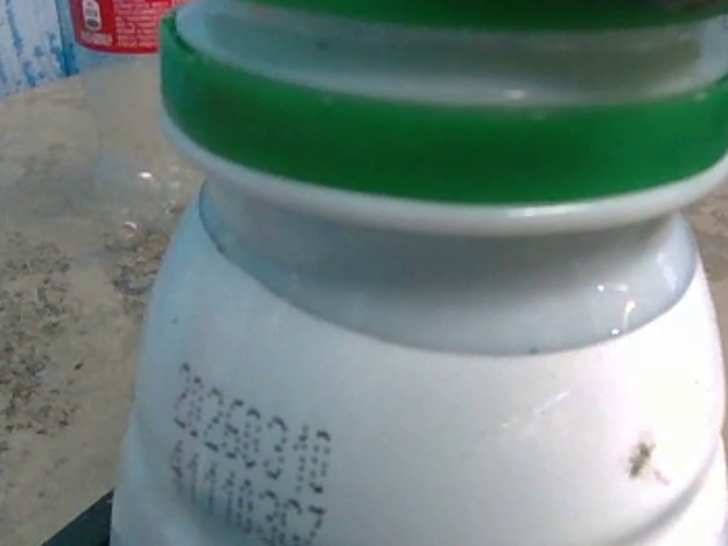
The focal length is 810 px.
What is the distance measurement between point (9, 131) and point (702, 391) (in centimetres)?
59.1

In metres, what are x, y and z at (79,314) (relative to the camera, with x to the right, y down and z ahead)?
(-0.127, 0.018, 0.373)

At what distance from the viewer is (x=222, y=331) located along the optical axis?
0.063 meters

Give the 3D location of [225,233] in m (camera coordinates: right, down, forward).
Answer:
(-0.011, -0.003, 0.065)

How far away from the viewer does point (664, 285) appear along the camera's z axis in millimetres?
63

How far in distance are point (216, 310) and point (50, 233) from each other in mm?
408

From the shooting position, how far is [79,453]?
11.53 inches

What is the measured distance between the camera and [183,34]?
0.202 ft

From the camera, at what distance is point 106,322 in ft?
1.202

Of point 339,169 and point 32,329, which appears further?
point 32,329

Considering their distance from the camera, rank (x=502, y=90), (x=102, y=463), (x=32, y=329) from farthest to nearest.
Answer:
(x=32, y=329), (x=102, y=463), (x=502, y=90)

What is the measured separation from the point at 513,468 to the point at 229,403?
0.070 feet

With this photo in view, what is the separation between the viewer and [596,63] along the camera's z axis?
5.3 cm

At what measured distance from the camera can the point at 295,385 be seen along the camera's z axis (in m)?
0.060

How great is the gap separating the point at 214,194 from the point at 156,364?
15 millimetres

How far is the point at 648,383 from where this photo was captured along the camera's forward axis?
0.061 metres

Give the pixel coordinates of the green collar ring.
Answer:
(451, 129)

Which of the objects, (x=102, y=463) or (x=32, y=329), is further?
(x=32, y=329)
